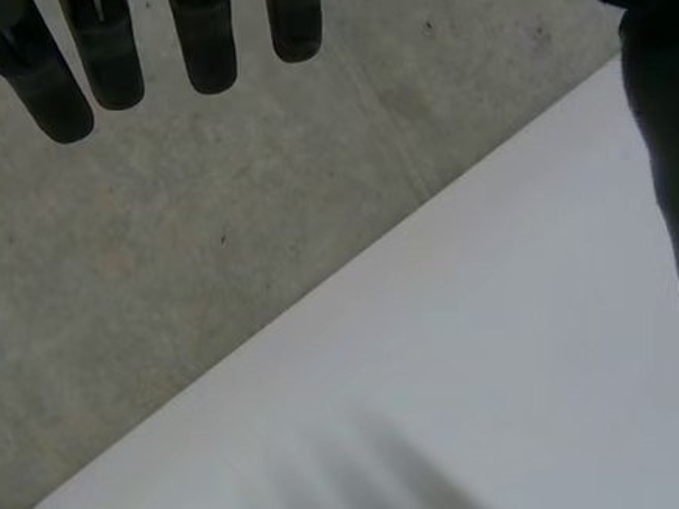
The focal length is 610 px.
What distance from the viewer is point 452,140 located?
68.6cm

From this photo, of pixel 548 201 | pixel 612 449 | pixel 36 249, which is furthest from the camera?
pixel 36 249

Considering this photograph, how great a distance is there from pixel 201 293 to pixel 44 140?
204 millimetres

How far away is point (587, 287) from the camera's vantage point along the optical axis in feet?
1.149

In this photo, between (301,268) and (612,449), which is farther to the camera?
(301,268)

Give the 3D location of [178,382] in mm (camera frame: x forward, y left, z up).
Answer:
(613, 165, -131)

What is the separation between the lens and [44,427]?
22.74 inches

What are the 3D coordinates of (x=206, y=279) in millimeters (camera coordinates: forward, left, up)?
(614, 135, -25)

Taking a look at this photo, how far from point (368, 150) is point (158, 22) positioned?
0.241 meters

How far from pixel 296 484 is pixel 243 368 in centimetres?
22.9

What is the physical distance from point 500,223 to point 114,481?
394 mm

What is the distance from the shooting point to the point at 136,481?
0.481 m

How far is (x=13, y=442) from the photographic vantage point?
57.0 centimetres

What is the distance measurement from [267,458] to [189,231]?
28.2cm

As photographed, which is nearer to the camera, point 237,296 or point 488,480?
point 488,480

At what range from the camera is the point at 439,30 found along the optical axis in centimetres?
66.8

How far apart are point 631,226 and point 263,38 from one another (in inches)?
15.43

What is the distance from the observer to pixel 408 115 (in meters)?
0.667

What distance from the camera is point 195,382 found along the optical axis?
61.3cm

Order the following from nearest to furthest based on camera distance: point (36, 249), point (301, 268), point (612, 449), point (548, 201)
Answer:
1. point (612, 449)
2. point (548, 201)
3. point (36, 249)
4. point (301, 268)

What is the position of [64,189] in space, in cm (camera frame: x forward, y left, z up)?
(56.3, 25.8, 6.1)

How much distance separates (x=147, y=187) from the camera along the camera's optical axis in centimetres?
58.7

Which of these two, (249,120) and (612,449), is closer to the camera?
(612,449)
